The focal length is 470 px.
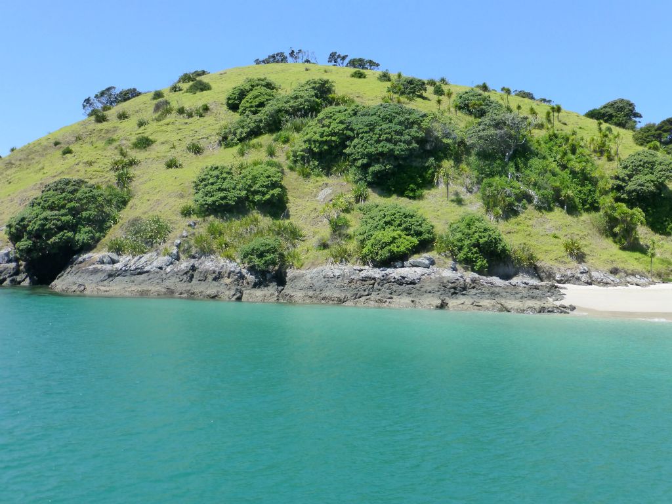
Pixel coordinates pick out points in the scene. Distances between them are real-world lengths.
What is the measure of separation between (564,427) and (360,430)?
517 centimetres

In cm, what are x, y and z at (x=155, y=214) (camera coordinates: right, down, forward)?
(-1739, -358, 4553)

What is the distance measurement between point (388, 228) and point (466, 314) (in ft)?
33.5

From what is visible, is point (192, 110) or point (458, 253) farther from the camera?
point (192, 110)

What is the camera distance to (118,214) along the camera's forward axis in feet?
156

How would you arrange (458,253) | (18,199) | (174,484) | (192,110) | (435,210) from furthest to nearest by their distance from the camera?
(192,110), (18,199), (435,210), (458,253), (174,484)

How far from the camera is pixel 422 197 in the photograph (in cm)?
4472

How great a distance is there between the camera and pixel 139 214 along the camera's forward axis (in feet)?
152

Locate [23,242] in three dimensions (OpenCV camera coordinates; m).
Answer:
(-28.27, -0.86, 42.66)

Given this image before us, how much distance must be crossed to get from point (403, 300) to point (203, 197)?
22090 millimetres

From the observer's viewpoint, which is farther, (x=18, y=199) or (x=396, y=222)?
(x=18, y=199)

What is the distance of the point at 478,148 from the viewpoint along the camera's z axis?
4662 cm

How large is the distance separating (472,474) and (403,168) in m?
39.6

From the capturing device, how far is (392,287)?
35062mm

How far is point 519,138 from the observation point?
156 ft

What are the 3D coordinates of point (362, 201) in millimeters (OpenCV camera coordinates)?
(2521, -4762, 44750)

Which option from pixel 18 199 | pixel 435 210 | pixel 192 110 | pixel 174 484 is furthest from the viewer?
pixel 192 110

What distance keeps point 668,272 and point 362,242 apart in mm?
24170

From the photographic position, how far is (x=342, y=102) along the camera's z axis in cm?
5816

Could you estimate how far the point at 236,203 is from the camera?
146 ft

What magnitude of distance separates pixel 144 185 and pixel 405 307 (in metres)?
33.7
